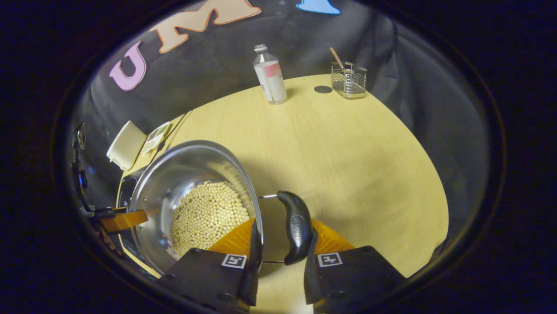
Prompt: If I drew a straight line from the surface at column 324, row 153 to the surface at column 202, row 73, how long would it be in centimeters? A rough figure will do. Return JSON.
Response: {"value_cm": 47}

Prompt: Using depth, how far is the surface at column 165, row 135 from the pot at column 182, row 170 in centimeters? A rough figure will do. Return JSON.
Response: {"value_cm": 34}

Prompt: Which one is more in the foreground, the surface at column 340, row 258 or the surface at column 236, row 120? Return JSON.
Response: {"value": "surface at column 340, row 258"}

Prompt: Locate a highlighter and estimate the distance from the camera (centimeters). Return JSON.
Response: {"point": null, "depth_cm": null}

